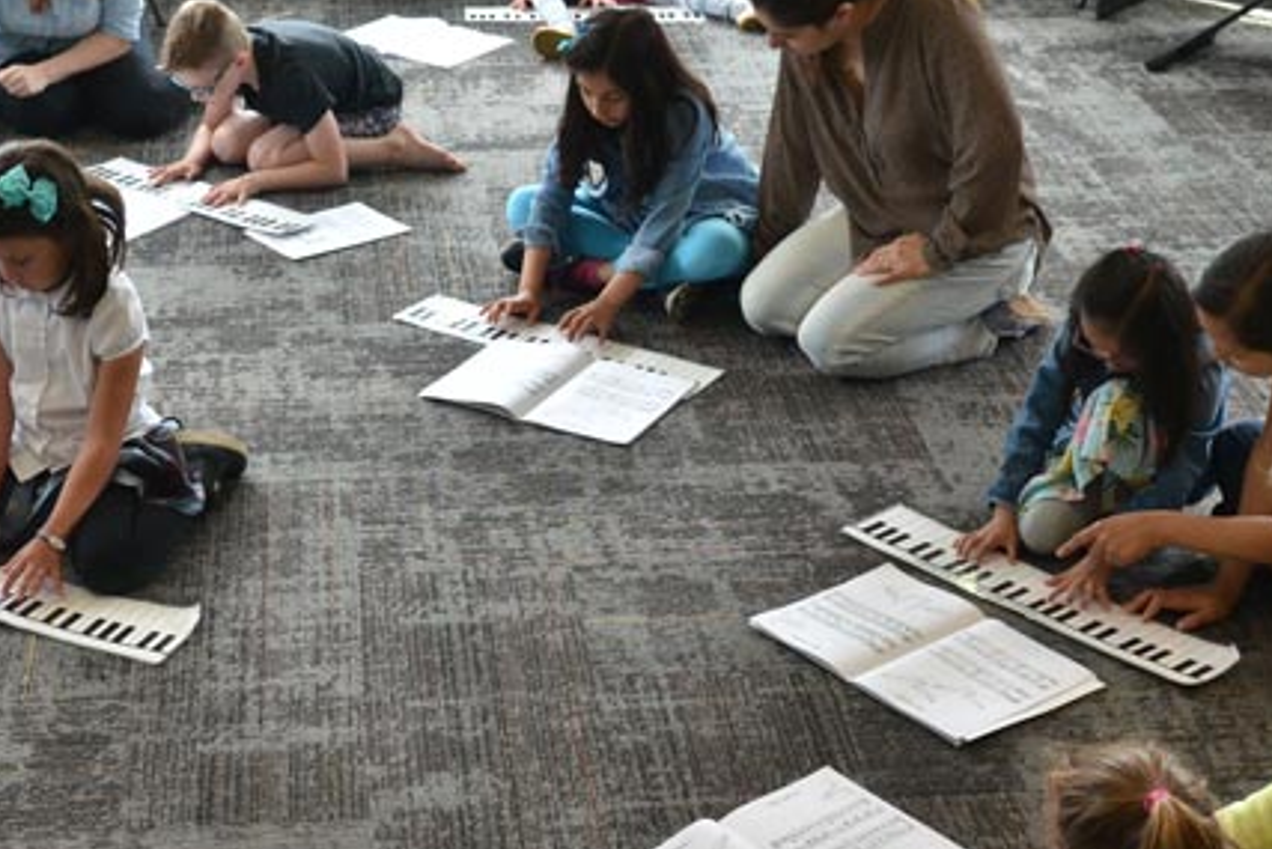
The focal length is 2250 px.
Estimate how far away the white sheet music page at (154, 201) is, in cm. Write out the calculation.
Edges: (125, 227), (207, 186)
Actual span ≈ 20.0 cm
Apparent span = √((207 − 125)² + (227 − 186)²) = 92 px
Distance from the camera = focal length × actual span ÷ apparent span = 2250 × 20.0 ÷ 92 = 489.1 cm
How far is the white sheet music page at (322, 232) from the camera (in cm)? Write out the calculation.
Edges: (252, 237), (409, 229)
Actual span ≈ 33.0 cm
Apparent span = √((409 − 252)² + (237 − 229)²) = 157 px
Distance from the camera = focal length × actual span ÷ apparent span = 2250 × 33.0 ÷ 157 = 472.9 cm
